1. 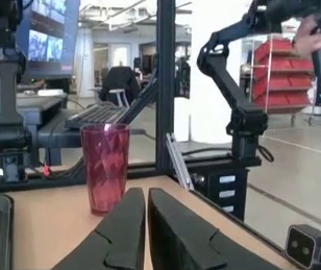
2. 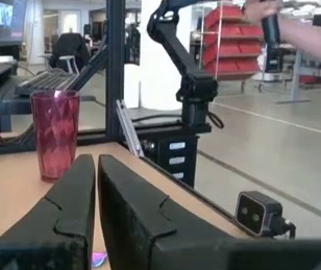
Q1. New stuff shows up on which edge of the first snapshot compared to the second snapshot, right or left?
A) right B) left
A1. B

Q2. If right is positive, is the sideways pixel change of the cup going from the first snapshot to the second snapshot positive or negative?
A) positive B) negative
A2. B

